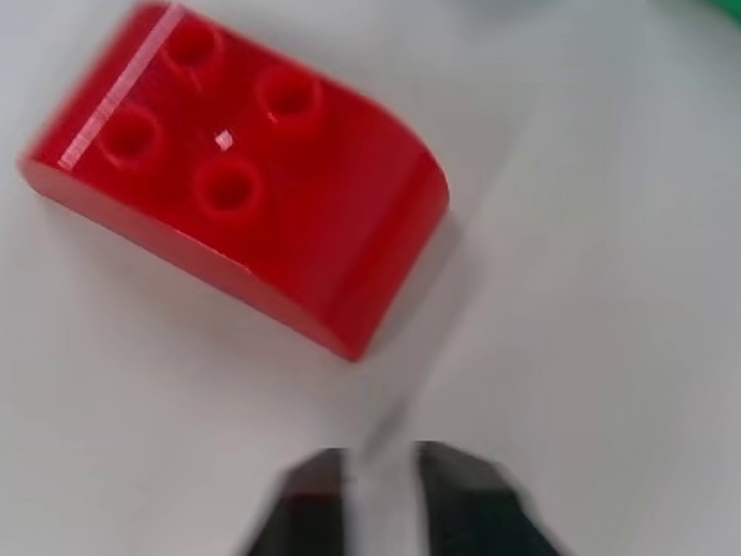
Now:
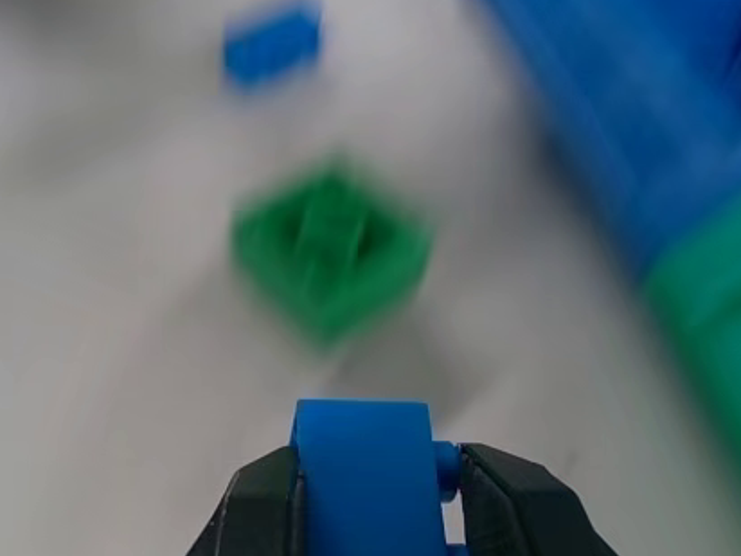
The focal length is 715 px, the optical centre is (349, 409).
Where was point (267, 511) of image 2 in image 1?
on the gripper
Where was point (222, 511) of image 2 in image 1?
on the gripper
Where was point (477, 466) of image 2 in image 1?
on the gripper
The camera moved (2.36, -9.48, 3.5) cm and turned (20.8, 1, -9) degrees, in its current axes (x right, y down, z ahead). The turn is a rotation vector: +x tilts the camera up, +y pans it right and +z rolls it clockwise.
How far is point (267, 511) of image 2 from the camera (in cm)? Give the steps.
In image 1: it moves with the camera, so can't triangulate
Depth by eye ≈ 7.6 cm
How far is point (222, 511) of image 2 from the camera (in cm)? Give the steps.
In image 1: it moves with the camera, so can't triangulate
Depth by eye ≈ 7.8 cm
